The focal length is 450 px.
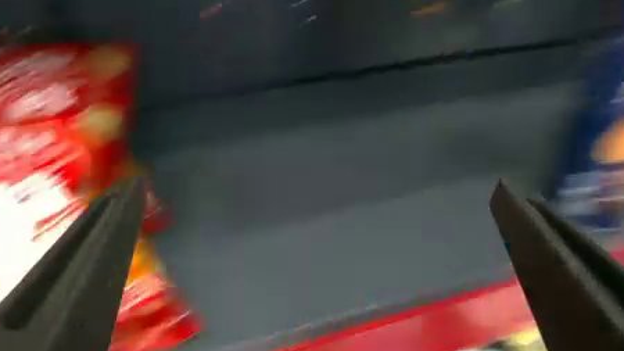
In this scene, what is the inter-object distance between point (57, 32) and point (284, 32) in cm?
22.3

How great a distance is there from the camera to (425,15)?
1.860 ft

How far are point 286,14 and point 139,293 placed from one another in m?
0.361

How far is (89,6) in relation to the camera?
412 millimetres

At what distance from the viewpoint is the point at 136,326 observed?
21.7 centimetres

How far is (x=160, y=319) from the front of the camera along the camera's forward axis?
8.77 inches

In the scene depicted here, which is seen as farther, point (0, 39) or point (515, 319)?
point (0, 39)

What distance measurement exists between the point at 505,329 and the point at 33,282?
0.882 feet

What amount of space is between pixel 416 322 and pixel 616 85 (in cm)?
22.8

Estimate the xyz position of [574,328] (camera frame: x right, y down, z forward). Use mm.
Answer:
(54, 32, 94)

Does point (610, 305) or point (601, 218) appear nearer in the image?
point (610, 305)

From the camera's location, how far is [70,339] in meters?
0.075

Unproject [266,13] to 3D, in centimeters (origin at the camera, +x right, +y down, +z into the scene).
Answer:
(-4.8, -16.8, 48.4)

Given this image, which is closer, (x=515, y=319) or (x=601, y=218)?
(x=515, y=319)

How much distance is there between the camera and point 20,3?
38.9 centimetres

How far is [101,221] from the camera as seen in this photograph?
0.327 ft

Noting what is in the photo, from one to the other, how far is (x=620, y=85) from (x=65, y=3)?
450 millimetres

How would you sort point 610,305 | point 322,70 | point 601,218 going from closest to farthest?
point 610,305 → point 601,218 → point 322,70

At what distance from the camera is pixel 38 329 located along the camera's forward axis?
7.0 centimetres

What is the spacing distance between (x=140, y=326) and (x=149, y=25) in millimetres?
322

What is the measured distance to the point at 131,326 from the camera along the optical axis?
216mm

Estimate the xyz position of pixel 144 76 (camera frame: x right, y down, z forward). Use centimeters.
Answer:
(-17.0, -9.9, 45.9)

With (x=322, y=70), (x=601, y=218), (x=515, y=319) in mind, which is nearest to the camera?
(x=515, y=319)
